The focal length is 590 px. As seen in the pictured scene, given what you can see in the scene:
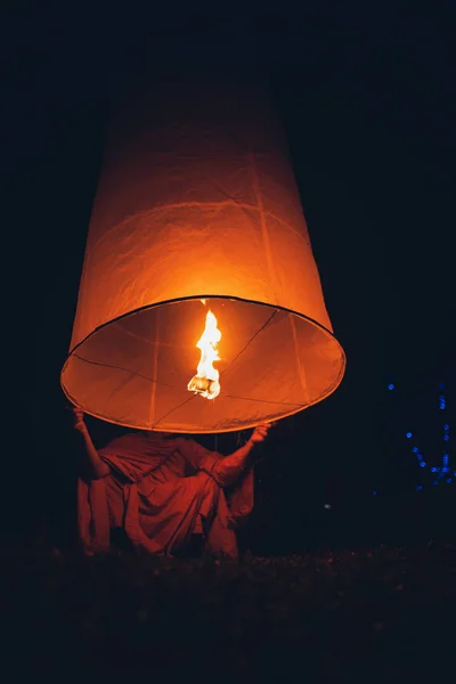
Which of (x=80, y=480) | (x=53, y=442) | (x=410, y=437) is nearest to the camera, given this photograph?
(x=80, y=480)

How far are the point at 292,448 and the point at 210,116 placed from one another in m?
3.21

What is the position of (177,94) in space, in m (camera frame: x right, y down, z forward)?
(-0.28, -1.35, 3.24)

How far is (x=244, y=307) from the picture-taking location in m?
3.88

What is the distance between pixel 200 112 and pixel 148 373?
1.61 metres

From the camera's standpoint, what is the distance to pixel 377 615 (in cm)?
207

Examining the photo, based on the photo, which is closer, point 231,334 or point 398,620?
point 398,620

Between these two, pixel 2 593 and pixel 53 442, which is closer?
pixel 2 593

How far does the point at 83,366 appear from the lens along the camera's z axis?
11.5 ft

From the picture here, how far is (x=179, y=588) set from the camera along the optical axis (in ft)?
7.18

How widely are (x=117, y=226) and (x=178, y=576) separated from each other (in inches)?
63.7

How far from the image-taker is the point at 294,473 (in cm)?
551

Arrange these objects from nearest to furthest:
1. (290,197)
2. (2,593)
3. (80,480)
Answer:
(2,593)
(290,197)
(80,480)

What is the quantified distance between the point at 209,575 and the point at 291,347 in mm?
1644

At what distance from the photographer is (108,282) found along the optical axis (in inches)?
109

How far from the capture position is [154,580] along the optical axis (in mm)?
2264

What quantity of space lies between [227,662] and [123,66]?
10.4 feet

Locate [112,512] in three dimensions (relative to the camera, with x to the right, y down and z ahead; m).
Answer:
(-0.75, 1.11, 3.88)

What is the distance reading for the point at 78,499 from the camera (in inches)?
148

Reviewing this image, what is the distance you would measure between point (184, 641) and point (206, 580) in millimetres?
409

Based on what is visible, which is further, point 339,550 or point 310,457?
point 310,457

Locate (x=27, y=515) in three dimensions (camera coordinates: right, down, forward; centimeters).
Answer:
(-156, 136, 464)

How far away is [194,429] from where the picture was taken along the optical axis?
361 cm
